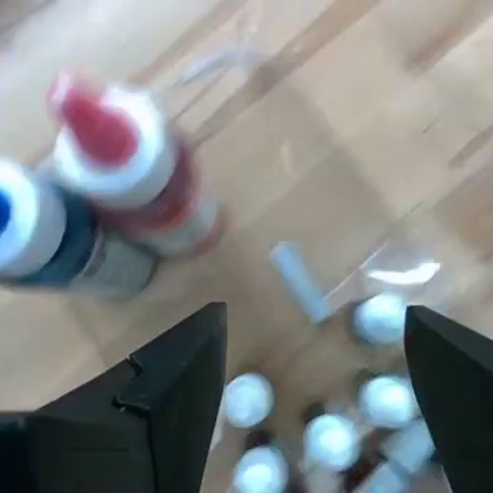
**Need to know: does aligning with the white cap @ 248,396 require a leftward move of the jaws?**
Yes

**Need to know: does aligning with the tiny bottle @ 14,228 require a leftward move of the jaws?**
Yes

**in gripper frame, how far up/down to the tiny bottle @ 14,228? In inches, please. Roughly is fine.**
Move the gripper 1 inch up.

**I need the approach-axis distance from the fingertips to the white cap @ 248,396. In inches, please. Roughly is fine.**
Roughly 2 inches ahead of the tips.

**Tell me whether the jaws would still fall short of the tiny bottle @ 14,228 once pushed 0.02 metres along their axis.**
No

